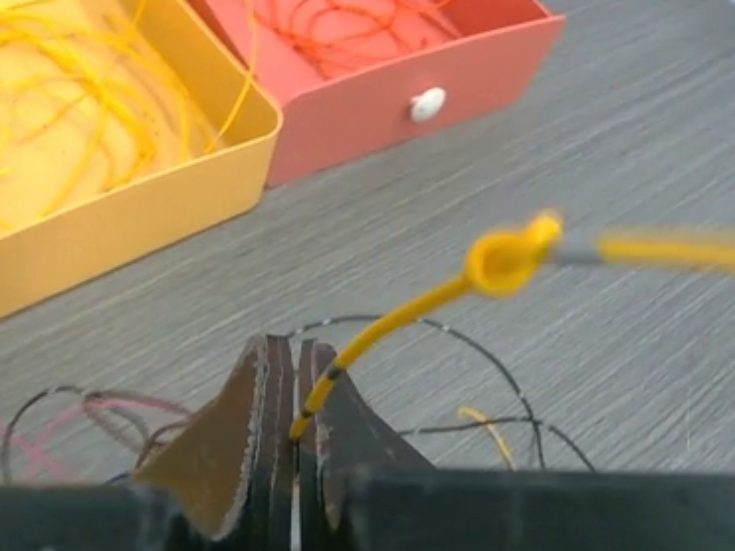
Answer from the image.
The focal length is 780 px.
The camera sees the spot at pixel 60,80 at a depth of 15.7 inches.
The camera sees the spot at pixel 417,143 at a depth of 17.5 inches.
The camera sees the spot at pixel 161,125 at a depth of 15.8 inches.
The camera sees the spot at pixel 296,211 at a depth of 15.6 inches.
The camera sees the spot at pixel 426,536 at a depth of 1.3 inches.
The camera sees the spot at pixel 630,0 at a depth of 22.8 inches.
